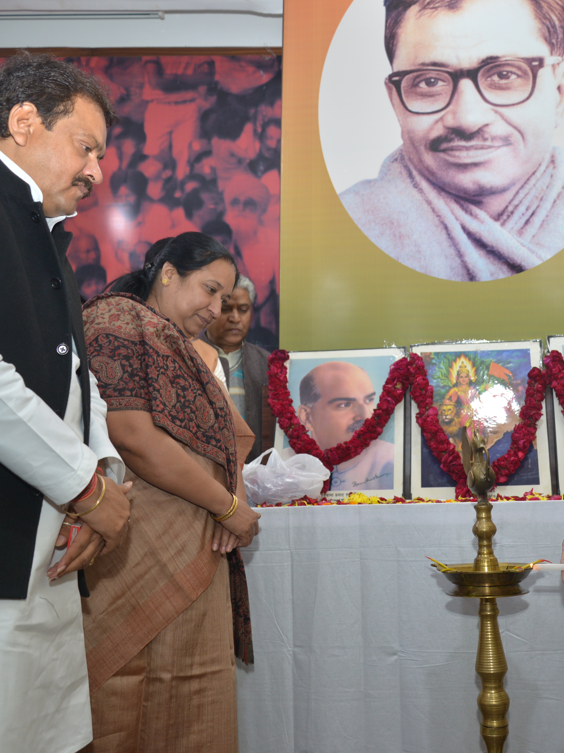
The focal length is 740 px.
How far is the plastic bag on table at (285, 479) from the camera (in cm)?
290.2
